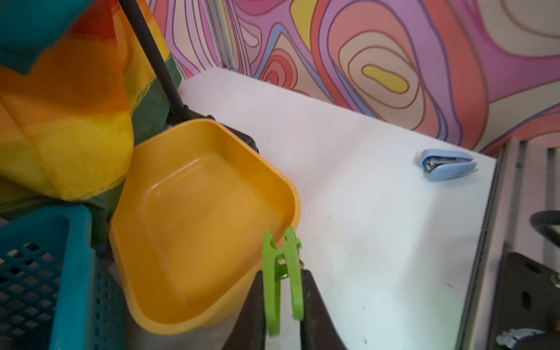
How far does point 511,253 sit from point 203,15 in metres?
0.788

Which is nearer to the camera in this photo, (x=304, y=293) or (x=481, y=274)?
(x=304, y=293)

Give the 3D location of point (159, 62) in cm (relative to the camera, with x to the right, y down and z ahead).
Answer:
(-20.3, -17.3, 32.8)

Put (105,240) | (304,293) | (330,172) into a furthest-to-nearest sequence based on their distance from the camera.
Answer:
(330,172) > (105,240) > (304,293)

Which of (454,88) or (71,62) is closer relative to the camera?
(71,62)

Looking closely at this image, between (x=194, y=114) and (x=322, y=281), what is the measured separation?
1.143ft

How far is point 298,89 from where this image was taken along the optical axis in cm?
54.6

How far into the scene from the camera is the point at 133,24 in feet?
0.934

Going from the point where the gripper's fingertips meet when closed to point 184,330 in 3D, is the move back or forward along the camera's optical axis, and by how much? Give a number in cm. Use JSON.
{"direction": "forward", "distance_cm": 3.7}

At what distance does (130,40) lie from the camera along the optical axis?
11.95 inches

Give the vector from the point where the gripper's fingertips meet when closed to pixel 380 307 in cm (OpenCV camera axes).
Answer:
(9.3, 6.8, 8.8)

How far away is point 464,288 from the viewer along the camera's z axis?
187 mm

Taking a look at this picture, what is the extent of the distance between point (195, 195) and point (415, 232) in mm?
290

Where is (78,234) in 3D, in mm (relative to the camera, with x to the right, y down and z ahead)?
(-145, 42, 140)

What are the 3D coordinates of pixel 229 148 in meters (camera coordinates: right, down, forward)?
(-0.079, -0.034, 0.301)

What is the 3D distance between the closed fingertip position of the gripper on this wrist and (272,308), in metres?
0.028

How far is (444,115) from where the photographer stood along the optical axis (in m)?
0.345

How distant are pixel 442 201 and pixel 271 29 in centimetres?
50.0

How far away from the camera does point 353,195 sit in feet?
0.873

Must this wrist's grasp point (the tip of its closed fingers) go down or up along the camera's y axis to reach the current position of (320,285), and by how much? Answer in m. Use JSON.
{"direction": "down", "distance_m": 0.058}

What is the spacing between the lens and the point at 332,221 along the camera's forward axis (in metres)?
0.244

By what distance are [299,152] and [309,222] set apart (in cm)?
12.2

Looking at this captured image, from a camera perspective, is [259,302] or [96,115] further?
[96,115]

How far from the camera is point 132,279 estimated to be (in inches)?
6.26

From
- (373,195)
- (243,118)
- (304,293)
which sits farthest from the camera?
(243,118)

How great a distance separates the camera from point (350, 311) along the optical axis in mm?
184

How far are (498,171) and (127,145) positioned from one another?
0.456 m
